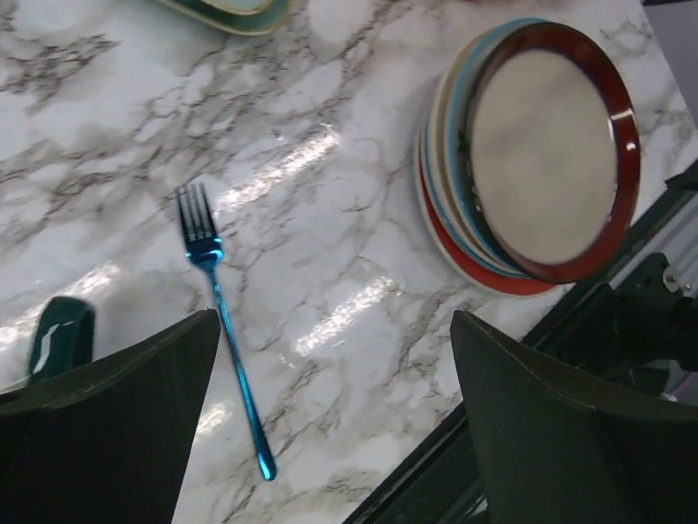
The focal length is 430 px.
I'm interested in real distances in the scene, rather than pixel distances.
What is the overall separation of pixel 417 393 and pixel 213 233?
0.688 ft

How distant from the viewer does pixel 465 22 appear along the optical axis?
0.402 meters

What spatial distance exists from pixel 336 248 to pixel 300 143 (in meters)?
0.086

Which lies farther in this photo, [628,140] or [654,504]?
[628,140]

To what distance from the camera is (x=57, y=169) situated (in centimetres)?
26.7

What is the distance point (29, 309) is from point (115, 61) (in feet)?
0.557

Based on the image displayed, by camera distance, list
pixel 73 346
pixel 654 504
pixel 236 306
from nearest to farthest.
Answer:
pixel 654 504 → pixel 73 346 → pixel 236 306

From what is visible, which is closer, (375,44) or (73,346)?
(73,346)

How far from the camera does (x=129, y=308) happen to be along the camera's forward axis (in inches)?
10.99

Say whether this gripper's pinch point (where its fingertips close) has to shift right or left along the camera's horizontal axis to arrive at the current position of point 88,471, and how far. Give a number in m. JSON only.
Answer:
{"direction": "left", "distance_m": 0.042}

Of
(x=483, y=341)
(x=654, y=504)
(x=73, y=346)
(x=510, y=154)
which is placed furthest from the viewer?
(x=510, y=154)

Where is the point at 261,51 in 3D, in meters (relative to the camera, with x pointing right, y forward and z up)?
(-0.069, 0.323, 0.164)

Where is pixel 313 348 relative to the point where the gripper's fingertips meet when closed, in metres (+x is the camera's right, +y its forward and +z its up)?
(-0.023, 0.178, -0.044)

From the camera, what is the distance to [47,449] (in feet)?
0.222

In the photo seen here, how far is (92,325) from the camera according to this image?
204 millimetres

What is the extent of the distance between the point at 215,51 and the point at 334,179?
4.98 inches

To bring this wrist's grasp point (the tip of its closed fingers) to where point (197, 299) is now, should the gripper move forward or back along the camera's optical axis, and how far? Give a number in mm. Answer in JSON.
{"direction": "forward", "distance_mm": 147}

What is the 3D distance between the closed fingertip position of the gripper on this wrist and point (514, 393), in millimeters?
71

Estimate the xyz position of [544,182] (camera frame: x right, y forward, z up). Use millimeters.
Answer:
(159, 351, 70)

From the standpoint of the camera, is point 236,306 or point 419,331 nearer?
point 236,306

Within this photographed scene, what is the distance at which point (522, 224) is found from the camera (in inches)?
13.31

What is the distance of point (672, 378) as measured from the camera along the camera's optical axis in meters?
0.473

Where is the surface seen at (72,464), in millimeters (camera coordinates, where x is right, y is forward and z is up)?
(-49, 74, -34)

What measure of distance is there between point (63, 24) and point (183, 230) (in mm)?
151

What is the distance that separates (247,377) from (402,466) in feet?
0.501

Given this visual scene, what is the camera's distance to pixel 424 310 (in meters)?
0.368

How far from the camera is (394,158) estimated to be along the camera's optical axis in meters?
0.364
